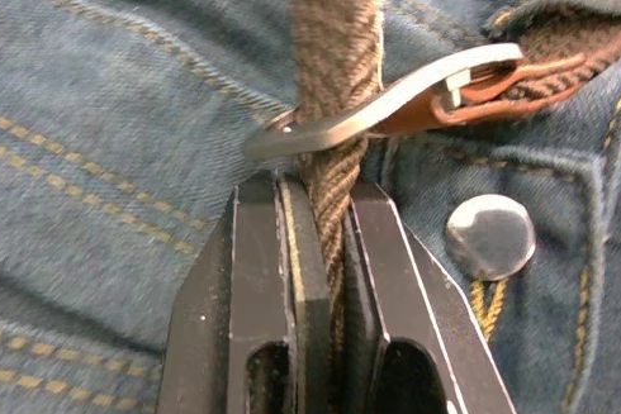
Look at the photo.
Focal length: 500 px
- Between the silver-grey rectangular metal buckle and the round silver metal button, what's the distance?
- ~1.6 in
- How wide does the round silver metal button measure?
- ~0.6 in
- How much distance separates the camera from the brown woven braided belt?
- ~2.8 in
